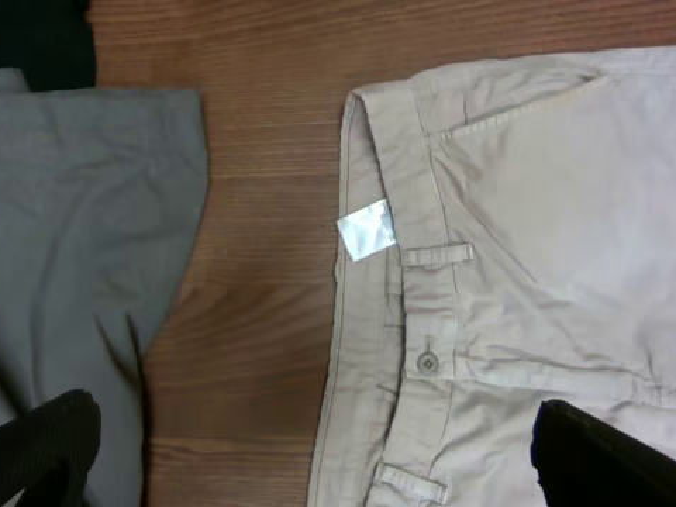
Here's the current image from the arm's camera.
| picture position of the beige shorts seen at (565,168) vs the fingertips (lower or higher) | higher |
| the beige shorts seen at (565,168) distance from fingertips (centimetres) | 33.9 |
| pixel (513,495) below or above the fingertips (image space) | below |
